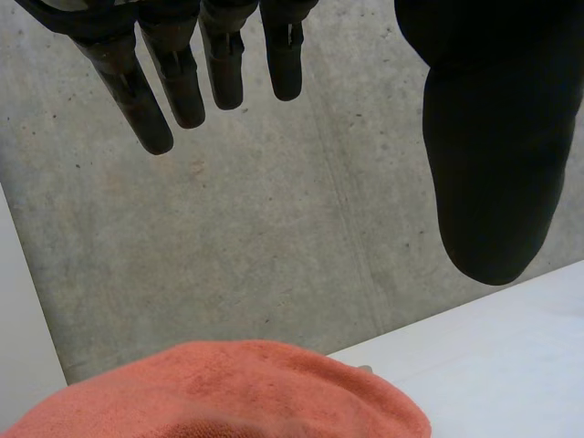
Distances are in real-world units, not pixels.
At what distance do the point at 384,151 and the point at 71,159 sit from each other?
1.883 ft

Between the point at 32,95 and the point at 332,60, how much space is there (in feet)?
1.767

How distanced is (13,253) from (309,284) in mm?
513

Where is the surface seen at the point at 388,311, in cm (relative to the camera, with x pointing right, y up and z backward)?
(18.9, -17.8, -70.9)

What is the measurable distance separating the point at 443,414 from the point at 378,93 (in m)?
0.559

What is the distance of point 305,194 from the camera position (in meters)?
0.683

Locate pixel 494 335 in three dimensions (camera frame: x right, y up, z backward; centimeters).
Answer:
(32.0, -18.1, -56.6)

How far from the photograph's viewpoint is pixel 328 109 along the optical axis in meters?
0.689

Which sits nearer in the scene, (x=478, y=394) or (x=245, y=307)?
(x=478, y=394)

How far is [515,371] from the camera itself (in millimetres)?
458

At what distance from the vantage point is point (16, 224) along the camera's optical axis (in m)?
0.607

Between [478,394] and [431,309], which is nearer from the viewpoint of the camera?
[478,394]

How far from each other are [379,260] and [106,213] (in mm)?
513

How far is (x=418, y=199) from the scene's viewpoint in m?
0.717

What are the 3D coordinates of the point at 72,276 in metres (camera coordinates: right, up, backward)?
(-0.385, -0.094, -0.621)

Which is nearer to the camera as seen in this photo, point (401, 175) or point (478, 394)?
point (478, 394)

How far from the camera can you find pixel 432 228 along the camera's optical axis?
72.2 cm

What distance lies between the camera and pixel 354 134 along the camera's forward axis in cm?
69.6

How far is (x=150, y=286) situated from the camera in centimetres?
64.2

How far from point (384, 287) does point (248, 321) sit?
0.273m

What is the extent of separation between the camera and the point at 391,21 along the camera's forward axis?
708 mm
